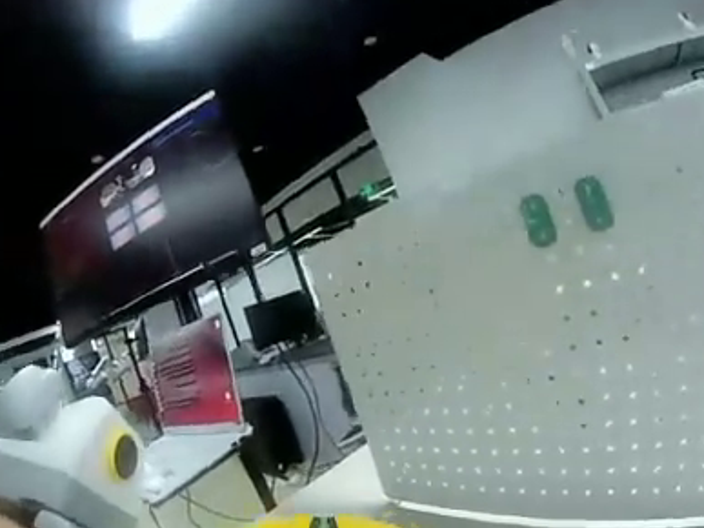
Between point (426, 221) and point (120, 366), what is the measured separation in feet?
15.598

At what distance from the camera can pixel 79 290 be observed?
73.4 centimetres

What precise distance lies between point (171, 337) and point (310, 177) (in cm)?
389.4

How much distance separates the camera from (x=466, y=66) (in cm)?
261.7

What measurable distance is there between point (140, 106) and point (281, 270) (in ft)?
10.630

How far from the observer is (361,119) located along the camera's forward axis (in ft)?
11.829

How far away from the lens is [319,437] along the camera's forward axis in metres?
2.377

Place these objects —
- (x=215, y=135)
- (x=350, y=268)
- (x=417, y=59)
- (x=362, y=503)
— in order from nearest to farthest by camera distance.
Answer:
(x=350, y=268), (x=362, y=503), (x=215, y=135), (x=417, y=59)

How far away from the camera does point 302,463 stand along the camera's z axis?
7.787 ft

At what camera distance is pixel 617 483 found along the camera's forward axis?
10.30 inches

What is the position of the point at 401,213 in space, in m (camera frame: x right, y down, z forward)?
(0.050, -0.052, 0.392)

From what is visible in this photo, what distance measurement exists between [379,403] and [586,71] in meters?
2.175

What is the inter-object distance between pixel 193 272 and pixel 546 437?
62.7 centimetres

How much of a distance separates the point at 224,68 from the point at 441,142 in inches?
65.96

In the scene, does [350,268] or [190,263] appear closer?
[350,268]

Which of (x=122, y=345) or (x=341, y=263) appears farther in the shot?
(x=122, y=345)

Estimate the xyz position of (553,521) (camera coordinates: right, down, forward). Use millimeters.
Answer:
(235, 269, 313)

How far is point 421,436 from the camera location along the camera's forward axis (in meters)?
0.420

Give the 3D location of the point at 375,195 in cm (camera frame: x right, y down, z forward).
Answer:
(26.0, -74.3, 413.0)

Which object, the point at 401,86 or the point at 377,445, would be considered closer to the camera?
the point at 377,445

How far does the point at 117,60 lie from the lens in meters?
1.780

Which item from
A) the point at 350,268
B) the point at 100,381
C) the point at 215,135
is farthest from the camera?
the point at 100,381

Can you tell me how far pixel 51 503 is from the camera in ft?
0.297
